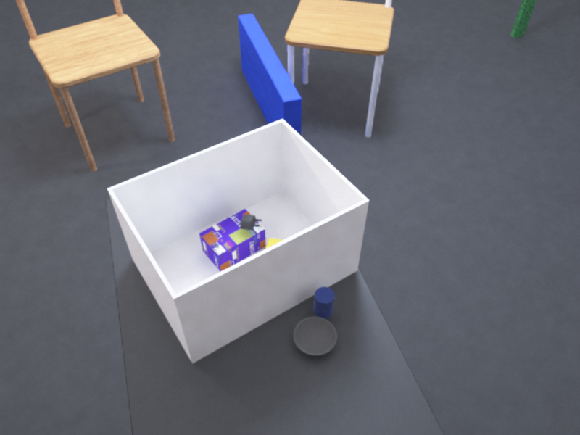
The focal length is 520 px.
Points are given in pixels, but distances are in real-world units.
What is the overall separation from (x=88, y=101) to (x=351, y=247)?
2.10 m

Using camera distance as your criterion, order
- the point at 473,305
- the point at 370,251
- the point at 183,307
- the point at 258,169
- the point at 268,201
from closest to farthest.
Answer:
1. the point at 183,307
2. the point at 258,169
3. the point at 268,201
4. the point at 473,305
5. the point at 370,251

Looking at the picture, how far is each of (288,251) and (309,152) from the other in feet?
0.84

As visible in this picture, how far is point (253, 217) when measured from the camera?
1121 millimetres

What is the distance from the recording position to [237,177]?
117.4 cm

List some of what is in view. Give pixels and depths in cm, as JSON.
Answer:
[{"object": "bowl", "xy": [315, 336], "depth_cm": 102.5}, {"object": "box", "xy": [231, 241], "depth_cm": 110.8}, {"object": "cylinder", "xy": [323, 302], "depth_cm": 101.6}, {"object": "plug", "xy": [249, 222], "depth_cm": 111.0}]

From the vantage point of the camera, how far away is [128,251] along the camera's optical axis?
1173mm

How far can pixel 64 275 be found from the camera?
193.2cm

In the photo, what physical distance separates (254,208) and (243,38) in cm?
165.3

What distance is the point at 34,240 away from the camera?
80.52 inches

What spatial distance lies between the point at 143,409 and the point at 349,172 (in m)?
1.58

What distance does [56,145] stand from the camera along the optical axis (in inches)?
95.95

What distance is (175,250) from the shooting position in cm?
117.1

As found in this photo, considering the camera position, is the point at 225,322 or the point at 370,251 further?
the point at 370,251

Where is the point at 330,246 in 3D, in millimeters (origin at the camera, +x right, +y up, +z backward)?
(79, -55, -1004)

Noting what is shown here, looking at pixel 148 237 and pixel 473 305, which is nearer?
pixel 148 237

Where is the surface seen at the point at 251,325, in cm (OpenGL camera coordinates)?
(-7.7, -21.2, -102.4)

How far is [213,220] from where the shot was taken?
4.005 ft
